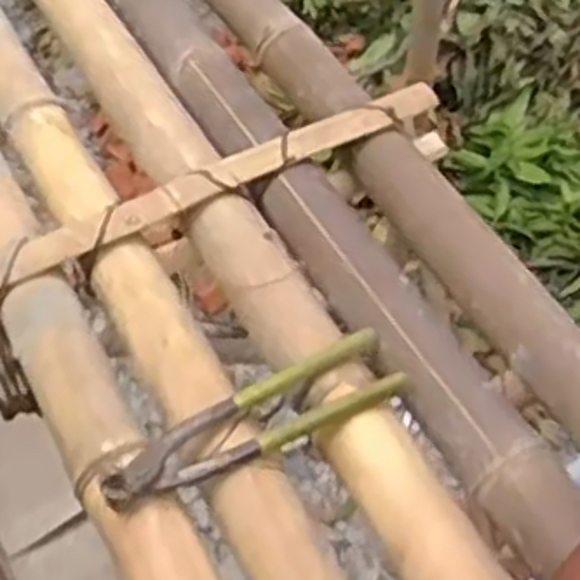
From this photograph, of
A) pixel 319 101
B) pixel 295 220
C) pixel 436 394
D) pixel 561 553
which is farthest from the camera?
pixel 319 101

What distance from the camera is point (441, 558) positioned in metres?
0.688

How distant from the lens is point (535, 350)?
0.777 m

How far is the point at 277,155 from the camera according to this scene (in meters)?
0.892

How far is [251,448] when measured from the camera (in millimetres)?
714

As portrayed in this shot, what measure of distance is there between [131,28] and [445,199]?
0.423 meters

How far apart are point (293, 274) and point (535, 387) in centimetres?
21.2

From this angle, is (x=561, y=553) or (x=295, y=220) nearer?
(x=561, y=553)

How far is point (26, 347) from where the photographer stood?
805mm

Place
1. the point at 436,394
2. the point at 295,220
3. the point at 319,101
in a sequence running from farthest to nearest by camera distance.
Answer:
the point at 319,101
the point at 295,220
the point at 436,394

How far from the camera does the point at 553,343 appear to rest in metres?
0.769

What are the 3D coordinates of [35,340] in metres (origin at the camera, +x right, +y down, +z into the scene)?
(-0.196, 0.038, 0.806)

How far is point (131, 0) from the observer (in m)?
1.088

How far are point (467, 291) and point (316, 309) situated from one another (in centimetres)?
12.3

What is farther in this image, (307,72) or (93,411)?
(307,72)

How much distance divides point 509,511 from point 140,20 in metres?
0.651

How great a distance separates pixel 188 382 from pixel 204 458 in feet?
0.216

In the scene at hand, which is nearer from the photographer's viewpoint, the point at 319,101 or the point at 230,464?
the point at 230,464

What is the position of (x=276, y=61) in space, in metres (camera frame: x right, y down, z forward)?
(-0.015, -0.231, 1.016)

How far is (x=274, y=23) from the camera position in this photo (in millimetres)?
1019

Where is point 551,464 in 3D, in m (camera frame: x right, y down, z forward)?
(0.179, 0.119, 0.702)

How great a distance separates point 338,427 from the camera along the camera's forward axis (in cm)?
75.7

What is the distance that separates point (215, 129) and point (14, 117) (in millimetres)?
198
